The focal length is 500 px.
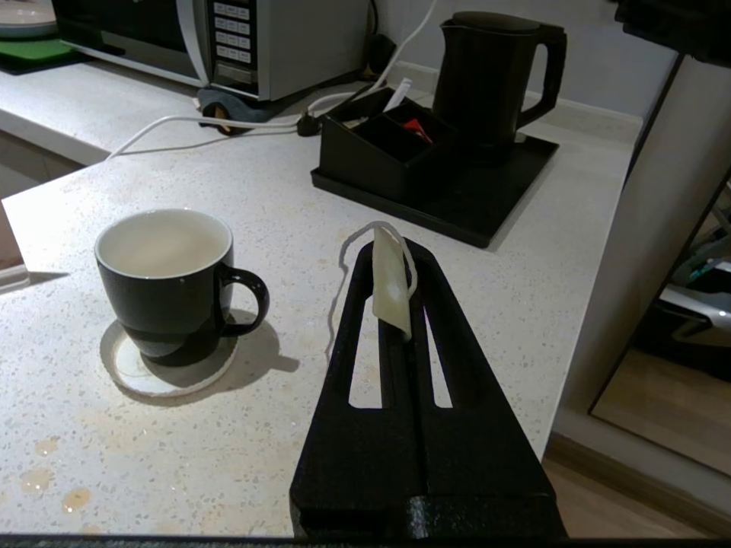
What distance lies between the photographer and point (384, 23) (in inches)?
38.54

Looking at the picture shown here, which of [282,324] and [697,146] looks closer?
[282,324]

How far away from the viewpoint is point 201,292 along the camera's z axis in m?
0.337

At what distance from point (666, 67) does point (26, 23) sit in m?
1.154

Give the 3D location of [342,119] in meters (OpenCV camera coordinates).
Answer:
(-0.032, -0.191, 0.619)

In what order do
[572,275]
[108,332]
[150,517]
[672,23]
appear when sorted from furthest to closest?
1. [572,275]
2. [108,332]
3. [150,517]
4. [672,23]

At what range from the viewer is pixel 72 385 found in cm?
35.6

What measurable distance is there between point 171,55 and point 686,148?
867 millimetres

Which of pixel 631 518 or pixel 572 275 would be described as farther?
pixel 631 518

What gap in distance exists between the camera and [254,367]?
38.8 centimetres

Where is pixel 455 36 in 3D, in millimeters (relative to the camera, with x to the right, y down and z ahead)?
(116, -312, 662)

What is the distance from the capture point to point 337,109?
60.8cm

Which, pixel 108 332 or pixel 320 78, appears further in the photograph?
pixel 320 78

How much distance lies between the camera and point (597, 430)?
1199 mm

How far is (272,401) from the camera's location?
365 millimetres

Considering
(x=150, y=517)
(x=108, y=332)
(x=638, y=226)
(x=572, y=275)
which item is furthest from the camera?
(x=638, y=226)

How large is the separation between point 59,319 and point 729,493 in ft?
4.401

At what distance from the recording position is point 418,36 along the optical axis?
0.955m

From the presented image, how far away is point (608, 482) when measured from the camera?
3.920ft

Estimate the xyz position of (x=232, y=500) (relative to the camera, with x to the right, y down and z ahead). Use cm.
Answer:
(-8.3, 14.0, 30.2)

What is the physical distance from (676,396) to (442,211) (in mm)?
1311

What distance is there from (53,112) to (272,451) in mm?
690

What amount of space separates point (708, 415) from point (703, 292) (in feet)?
1.249
